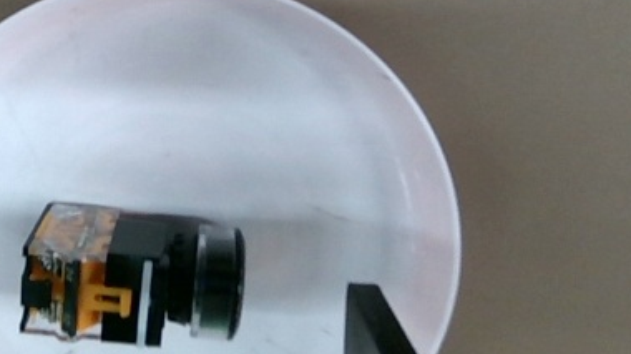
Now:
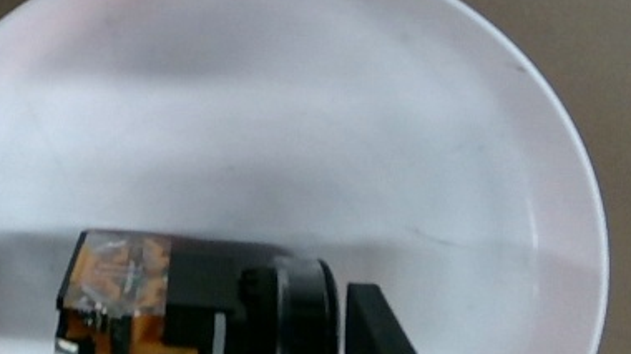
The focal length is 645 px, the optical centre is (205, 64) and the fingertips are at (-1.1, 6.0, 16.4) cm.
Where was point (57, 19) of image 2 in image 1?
[31, 33]
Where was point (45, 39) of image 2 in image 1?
[22, 49]
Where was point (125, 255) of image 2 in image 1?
[81, 220]
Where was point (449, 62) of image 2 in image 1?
[339, 74]
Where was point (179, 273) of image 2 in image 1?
[120, 233]
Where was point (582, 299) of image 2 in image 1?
[441, 267]
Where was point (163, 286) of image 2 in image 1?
[107, 242]
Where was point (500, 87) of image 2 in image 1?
[380, 95]
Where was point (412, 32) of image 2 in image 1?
[311, 48]
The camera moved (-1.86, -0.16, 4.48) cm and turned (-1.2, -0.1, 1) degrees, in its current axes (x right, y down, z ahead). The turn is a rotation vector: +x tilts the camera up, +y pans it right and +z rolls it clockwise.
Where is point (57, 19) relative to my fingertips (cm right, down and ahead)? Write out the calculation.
Same point in image 1: (31, 33)
Lens distortion: small
Without the rotation = (31, 33) rotated by (1.2, 0.1, -1) degrees = (31, 22)
Disparity in x = 31 - 57 = -26 px
Pixels from centre = 31 - 205 = -174 px
Depth = (focal length * move right - pixels from centre * move ahead) / disparity = (645 * (-1.86) - (-174) * 4.48) / (-26) = (-1199.7 - (-779.52)) / (-26) = -420.18 / (-26) = 16.2 cm
Right of the camera = (x - centre x) * depth / focal length = (57 - 205) * 16.2 / 645 = -3.7 cm
Down from the camera = (y - centre y) * depth / focal length = (19 - 64) * 16.2 / 645 = -1.1 cm
Offset = (right, down, depth) - fingertips = (-3.7, -1.1, 16.2) - (-1.1, 6.0, 16.4) = (-2.6, -7.1, -0.2) cm
If I closed now, would that point be between the fingertips? no
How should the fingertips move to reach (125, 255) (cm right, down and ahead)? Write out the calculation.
Same point in image 1: (81, 220)
Lens distortion: small
Without the rotation = (81, 220) rotated by (1.2, 0.1, -1) degrees = (85, 208)
Disparity in y = 208 - 255 = -47 px
Pixels from centre = 208 - 64 = 144 px
Depth = (focal length * move down - pixels from centre * move ahead) / disparity = (645 * (-0.16) - 144 * 4.48) / (-47) = (-103.2 - 645.12) / (-47) = -748.32 / (-47) = 15.9 cm
Right of the camera = (x - centre x) * depth / focal length = (125 - 205) * 15.9 / 645 = -2.0 cm
Down from the camera = (y - centre y) * depth / focal length = (255 - 64) * 15.9 / 645 = 4.7 cm
Offset = (right, down, depth) - fingertips = (-2.0, 4.7, 15.9) - (-1.1, 6.0, 16.4) = (-0.9, -1.3, -0.5) cm
If I closed now, would that point be between the fingertips? maybe
